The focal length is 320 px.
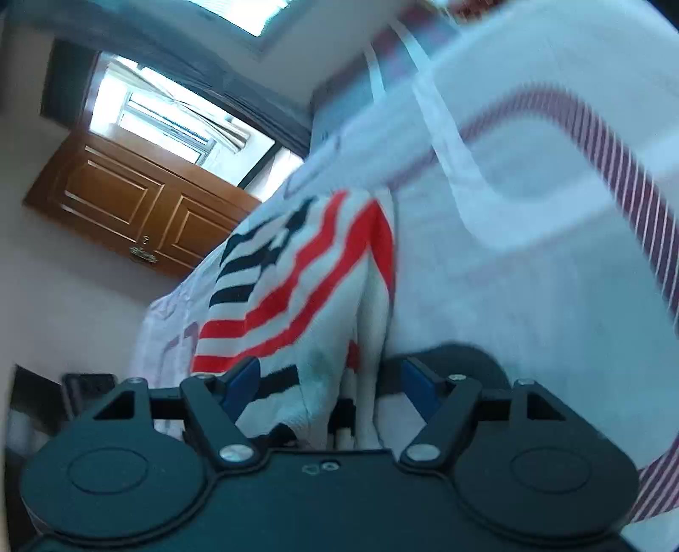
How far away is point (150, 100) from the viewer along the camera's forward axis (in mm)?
2660

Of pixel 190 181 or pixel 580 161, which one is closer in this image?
pixel 580 161

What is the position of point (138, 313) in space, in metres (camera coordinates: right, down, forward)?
(-1.274, 0.157, 1.791)

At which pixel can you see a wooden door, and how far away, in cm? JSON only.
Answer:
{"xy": [140, 204], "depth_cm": 185.6}

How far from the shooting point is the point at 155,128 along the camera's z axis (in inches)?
115.24

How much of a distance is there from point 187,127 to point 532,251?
3849 mm

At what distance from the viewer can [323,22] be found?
4.039ft

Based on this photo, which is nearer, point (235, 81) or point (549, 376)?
point (549, 376)

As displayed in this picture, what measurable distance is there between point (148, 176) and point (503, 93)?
2.399m

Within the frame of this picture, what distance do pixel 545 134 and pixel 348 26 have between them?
5.557 feet

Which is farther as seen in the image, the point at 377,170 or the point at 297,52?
the point at 297,52

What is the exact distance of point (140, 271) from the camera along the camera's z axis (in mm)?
1867

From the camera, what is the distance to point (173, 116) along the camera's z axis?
9.433 feet

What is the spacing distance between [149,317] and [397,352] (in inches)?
36.17

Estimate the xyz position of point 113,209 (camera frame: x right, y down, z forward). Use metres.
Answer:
(-1.475, -0.536, 1.711)

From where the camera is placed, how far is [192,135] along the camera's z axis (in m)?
3.137

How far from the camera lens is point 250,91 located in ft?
4.859

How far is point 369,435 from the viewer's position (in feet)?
0.541
